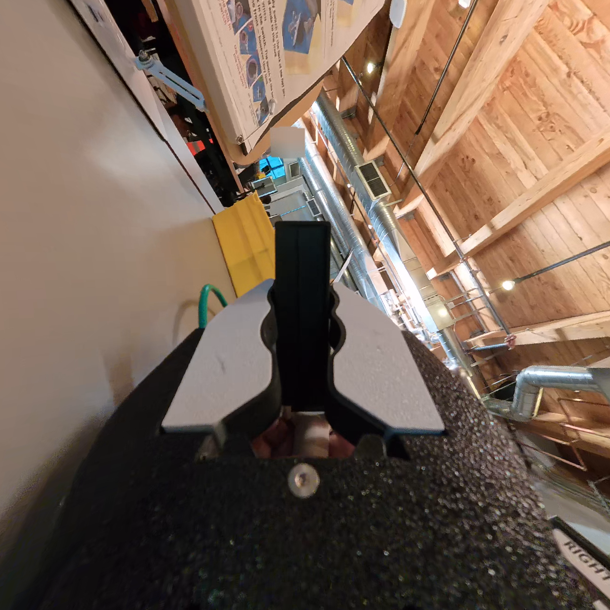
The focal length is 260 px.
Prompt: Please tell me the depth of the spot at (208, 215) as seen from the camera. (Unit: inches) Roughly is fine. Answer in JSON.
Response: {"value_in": 19}

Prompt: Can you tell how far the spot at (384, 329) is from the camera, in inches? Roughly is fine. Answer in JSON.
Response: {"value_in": 4}

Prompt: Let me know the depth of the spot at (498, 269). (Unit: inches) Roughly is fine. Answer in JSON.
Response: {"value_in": 133}

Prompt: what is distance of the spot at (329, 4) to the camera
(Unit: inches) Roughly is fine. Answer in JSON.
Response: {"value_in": 14}

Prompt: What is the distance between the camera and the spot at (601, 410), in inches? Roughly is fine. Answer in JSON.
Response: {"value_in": 108}

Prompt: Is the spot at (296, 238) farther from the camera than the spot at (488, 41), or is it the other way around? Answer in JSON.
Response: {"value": "spot at (488, 41)"}

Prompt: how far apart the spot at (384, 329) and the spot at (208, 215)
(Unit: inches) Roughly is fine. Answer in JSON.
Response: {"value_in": 19}

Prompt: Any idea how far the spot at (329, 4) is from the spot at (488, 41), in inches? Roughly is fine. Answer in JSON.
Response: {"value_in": 111}

